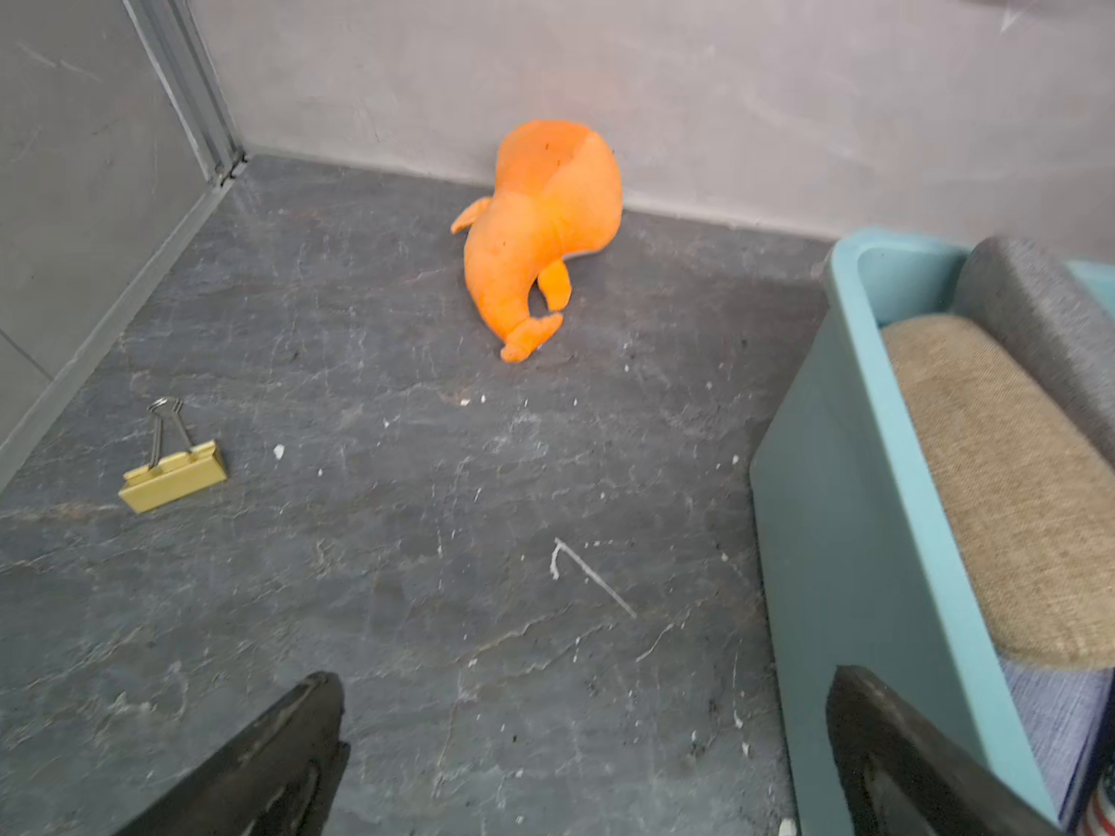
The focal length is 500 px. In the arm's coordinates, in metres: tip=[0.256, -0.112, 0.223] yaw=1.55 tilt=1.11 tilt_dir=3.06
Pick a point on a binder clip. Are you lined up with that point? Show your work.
Binder clip: pixel (172, 480)
Spot straight below the gripper: (535, 781)
Offset right in the image ≈ -0.240 m
Offset up in the image ≈ 0.147 m
Image right, in the arm's axes = (cos(yaw), sin(yaw)) = (cos(1.55), sin(1.55)) = (0.021, 1.000)
Image up, in the arm's axes = (-sin(yaw), cos(yaw)) = (-1.000, 0.021)
Move = offset right × image right + offset up × image up = -0.240 × (0.021, 1.000) + 0.147 × (-1.000, 0.021) = (-0.152, -0.237) m
Target = tip + move = (0.256, -0.112) + (-0.152, -0.237) = (0.104, -0.349) m
Distance to move = √((-0.152)² + (-0.237)²) = 0.282 m
Lined up (within 0.02 m)? 0.282 ≥ 0.02, so no
